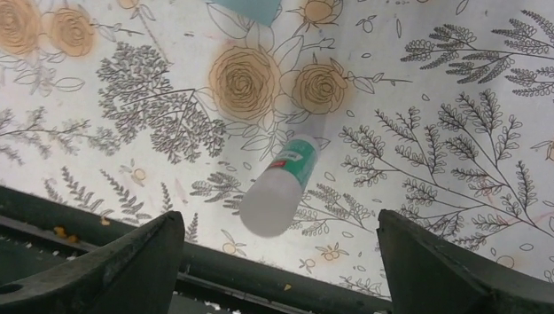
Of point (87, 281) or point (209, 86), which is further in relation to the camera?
point (209, 86)

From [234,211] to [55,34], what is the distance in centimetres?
14.8

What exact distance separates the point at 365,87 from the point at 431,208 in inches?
2.96

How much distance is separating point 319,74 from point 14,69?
19.0 centimetres

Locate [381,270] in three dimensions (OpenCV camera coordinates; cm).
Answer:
(6.2, 6.7, 22.4)

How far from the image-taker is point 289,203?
0.459 feet

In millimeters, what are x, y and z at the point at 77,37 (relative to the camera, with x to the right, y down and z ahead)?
(-115, -69, 224)

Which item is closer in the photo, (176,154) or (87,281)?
(87,281)

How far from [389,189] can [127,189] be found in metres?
0.163

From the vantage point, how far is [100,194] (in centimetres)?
25.4

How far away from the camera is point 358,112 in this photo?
20.0cm

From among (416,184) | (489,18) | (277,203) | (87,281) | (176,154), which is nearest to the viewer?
(87,281)

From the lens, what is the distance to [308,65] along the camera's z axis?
0.199m

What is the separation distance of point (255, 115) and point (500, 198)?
5.37 inches

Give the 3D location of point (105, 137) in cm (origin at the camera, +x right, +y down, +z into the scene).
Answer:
(-10.7, -1.2, 24.0)

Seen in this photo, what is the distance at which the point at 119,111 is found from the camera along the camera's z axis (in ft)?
0.762

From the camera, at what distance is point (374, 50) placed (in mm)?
190

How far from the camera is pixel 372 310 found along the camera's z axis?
0.772 feet

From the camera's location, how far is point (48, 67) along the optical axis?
235mm

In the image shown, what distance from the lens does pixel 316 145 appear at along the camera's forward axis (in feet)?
0.686

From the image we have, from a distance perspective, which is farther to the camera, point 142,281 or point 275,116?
point 275,116

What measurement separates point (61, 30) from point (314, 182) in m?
0.170

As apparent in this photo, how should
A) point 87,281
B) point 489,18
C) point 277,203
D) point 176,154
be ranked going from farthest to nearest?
point 176,154, point 489,18, point 277,203, point 87,281
